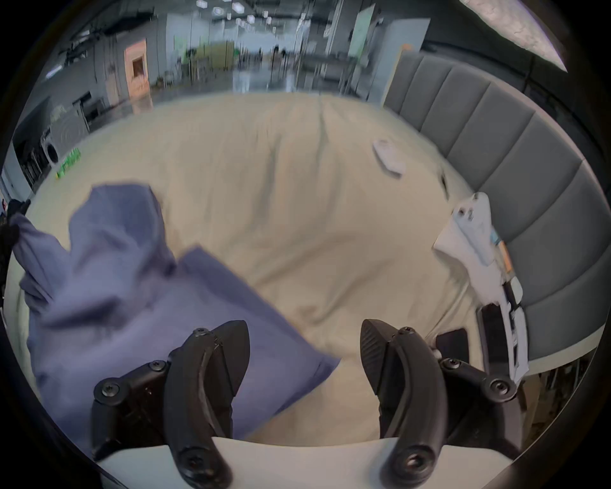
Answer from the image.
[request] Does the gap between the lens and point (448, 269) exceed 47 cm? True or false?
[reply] False.
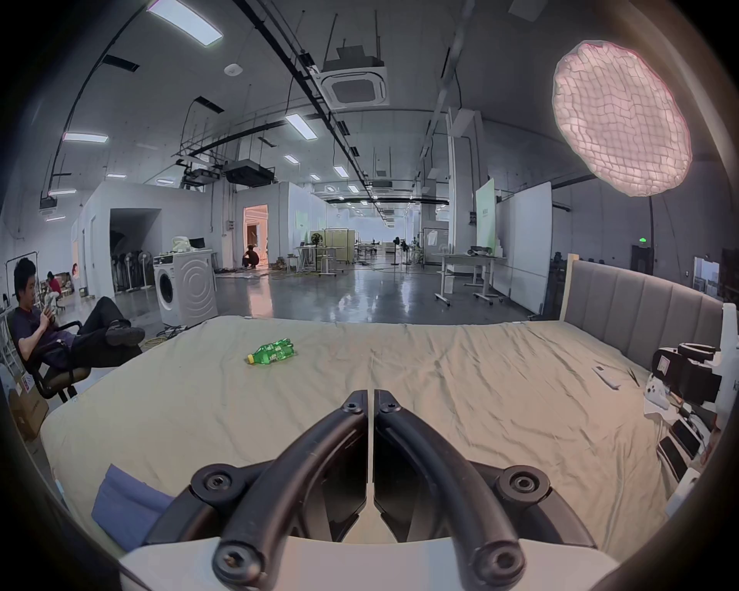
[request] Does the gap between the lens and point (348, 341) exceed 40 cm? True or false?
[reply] True.
